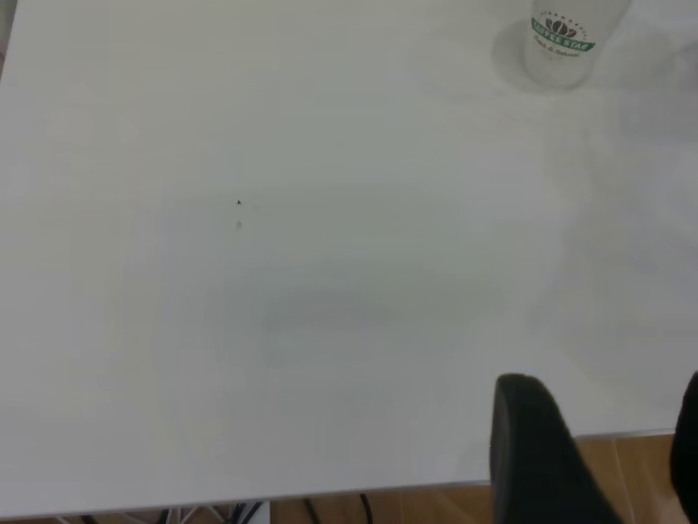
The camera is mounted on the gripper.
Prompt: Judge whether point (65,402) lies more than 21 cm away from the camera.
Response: yes

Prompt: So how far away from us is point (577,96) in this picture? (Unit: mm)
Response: around 590 mm

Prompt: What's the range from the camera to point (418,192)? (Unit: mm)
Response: around 555 mm

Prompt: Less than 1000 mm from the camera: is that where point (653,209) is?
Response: yes

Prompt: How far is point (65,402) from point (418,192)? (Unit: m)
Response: around 0.314 m

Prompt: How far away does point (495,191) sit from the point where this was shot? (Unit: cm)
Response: around 55.3 cm

